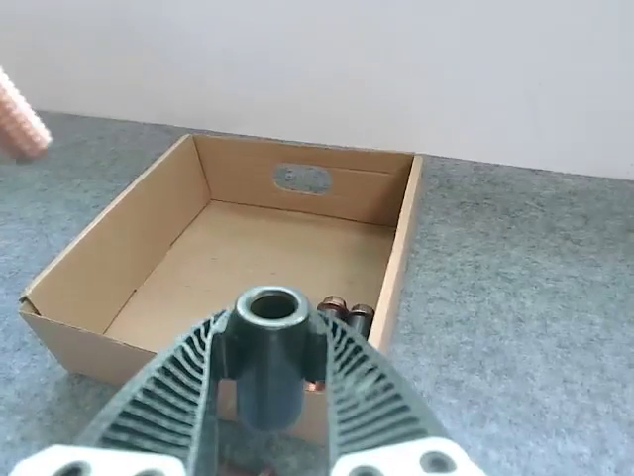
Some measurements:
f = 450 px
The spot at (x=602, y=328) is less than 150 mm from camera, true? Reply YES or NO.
NO
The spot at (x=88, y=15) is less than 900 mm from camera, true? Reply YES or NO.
YES
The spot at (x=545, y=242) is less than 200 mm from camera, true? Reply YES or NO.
NO
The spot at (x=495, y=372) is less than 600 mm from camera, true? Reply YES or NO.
YES
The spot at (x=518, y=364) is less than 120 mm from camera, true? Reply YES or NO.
NO
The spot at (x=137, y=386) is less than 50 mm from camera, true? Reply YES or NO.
NO
